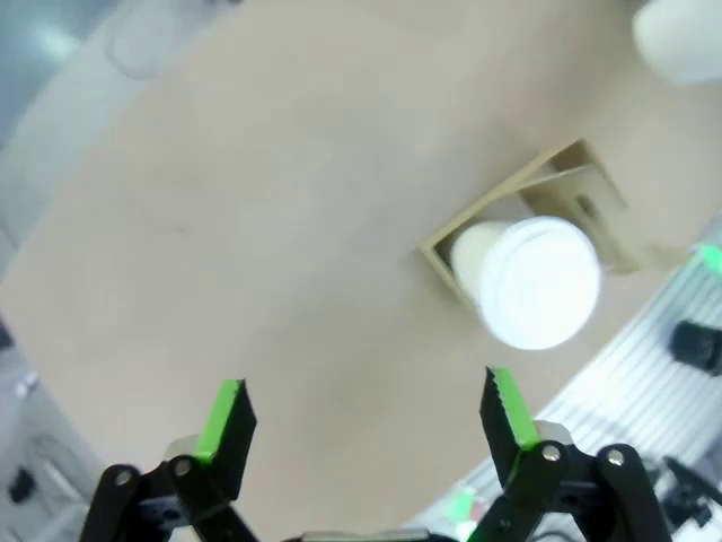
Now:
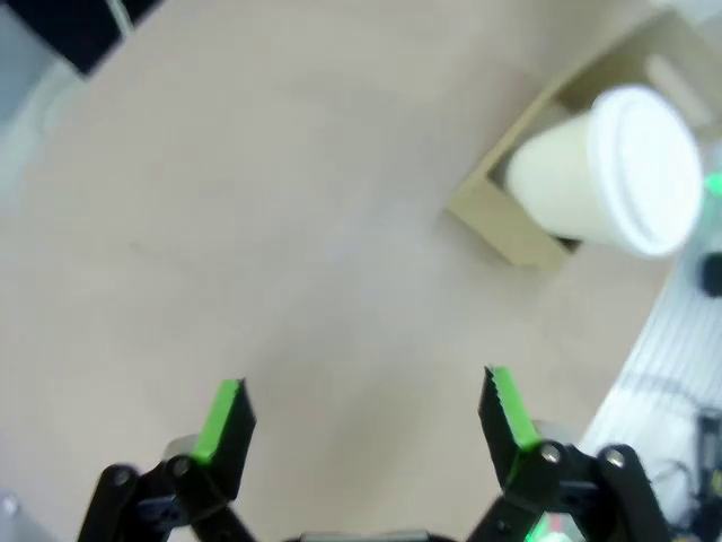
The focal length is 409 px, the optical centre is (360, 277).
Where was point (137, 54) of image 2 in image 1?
[196, 65]
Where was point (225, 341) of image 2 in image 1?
[234, 315]
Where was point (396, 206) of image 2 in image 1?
[381, 240]
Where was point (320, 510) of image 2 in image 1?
[279, 452]
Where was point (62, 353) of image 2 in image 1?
[110, 299]
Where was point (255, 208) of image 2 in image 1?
[273, 220]
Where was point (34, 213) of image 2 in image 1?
[99, 186]
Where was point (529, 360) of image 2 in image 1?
[462, 381]
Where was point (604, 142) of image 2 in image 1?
[497, 269]
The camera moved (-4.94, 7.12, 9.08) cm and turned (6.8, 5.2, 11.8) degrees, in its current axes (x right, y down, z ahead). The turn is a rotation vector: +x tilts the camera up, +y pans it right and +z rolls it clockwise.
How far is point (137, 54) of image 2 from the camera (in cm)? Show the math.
In image 1: (196, 65)
Lens distortion: too large to triangulate
Depth by eye ≈ 32.4 cm
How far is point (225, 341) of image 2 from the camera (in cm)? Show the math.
In image 1: (234, 315)
Lens distortion: small
Without the rotation = (234, 315) rotated by (-6.8, -5.2, -11.8) degrees = (205, 397)
Shift in y = 397 - 341 = 56 px
Pixels from centre = 397 - 277 = 120 px
Depth = (focal length × move down - pixels from centre × move ahead) / shift = (409 × 7.12 - 120 × 9.08) / 56 = (2912.08 - 1089.6) / 56 = 1822.48 / 56 = 32.5 cm
